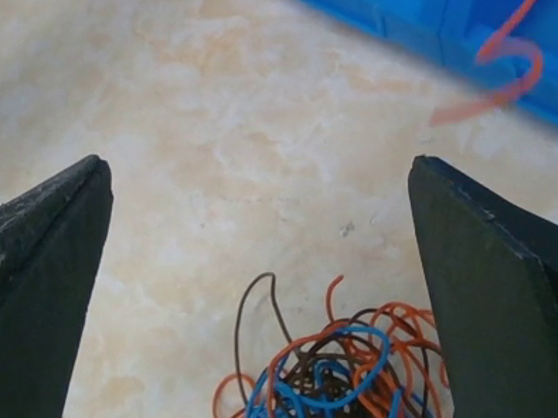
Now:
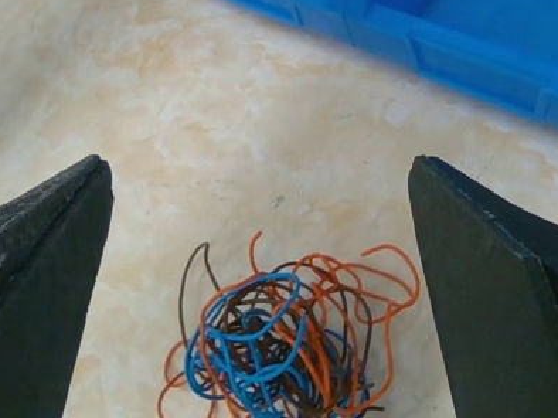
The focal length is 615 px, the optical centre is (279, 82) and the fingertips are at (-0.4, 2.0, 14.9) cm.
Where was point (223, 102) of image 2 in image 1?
[290, 113]
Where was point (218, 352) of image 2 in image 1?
[289, 412]
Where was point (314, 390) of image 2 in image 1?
out of view
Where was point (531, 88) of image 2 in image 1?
out of view
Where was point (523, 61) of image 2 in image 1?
out of view
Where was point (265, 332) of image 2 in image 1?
[349, 400]
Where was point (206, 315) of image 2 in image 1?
[277, 365]
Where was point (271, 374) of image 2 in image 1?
out of view
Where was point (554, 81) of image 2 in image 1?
out of view
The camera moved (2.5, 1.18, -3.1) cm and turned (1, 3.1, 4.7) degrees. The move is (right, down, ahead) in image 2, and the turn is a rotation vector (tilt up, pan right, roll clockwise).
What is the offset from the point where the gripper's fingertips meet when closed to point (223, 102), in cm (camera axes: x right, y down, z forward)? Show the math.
Match in image 1: (290, 113)
Lens distortion: small
Corrected for the turn = (290, 113) rotated by (-1, -3.1, -4.7) degrees = (260, 124)
Disparity in x = 260 - 223 = 37 px
Pixels from centre = 260 - 279 = -19 px
Depth = (focal length * move right - pixels from centre * move ahead) / disparity = (615 * 2.5 - (-19) * (-3.1)) / 37 = (1537.5 - 58.9) / 37 = 1478.6 / 37 = 40.0 cm
Right of the camera = (x - centre x) * depth / focal length = (223 - 279) * 40.0 / 615 = -3.6 cm
Down from the camera = (y - centre y) * depth / focal length = (102 - 82) * 40.0 / 615 = 1.3 cm
From the fingertips = (right, down, depth) - fingertips = (-3.6, 1.3, 40.0) - (-0.4, 2.0, 14.9) = (-3.2, -0.7, 25.1) cm
Between the fingers? no
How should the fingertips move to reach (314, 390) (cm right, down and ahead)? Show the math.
Match in image 1: out of view, so can't triangulate
Estimated depth: about 25.3 cm
Right of the camera = (x - centre x) * depth / focal length = (314 - 279) * 25.3 / 615 = 1.4 cm
Down from the camera = (y - centre y) * depth / focal length = (390 - 82) * 25.3 / 615 = 12.7 cm
From the fingertips = (right, down, depth) - fingertips = (1.4, 12.7, 25.3) - (-0.4, 2.0, 14.9) = (1.8, 10.7, 10.4) cm
Between the fingers? no
